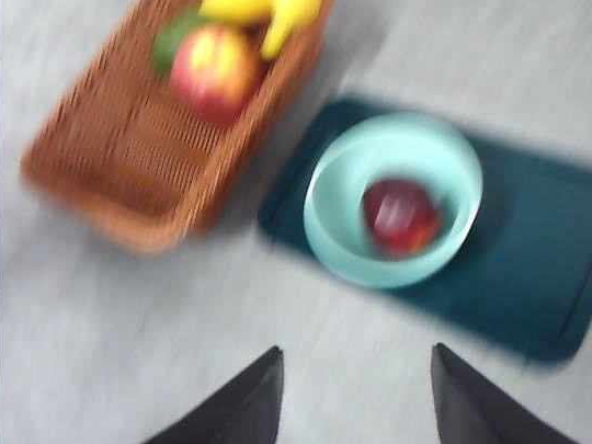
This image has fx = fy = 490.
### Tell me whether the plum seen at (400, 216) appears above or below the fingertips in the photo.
above

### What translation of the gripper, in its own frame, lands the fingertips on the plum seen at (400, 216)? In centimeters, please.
right 3.0 centimeters; down 3.2 centimeters; forward 21.4 centimeters

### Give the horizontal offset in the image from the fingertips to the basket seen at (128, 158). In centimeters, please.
left 21.4 centimeters

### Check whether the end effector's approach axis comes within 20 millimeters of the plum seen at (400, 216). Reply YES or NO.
NO

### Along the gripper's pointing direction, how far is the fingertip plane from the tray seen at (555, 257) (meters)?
0.222 meters

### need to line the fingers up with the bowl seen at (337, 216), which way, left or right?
left

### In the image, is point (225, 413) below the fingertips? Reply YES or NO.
YES

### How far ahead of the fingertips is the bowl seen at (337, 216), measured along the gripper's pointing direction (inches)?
9.8 inches

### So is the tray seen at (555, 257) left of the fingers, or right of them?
right

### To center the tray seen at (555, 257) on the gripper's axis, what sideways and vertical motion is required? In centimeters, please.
right 14.3 centimeters; down 6.6 centimeters

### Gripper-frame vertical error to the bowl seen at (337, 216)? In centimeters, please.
down 4.4 centimeters

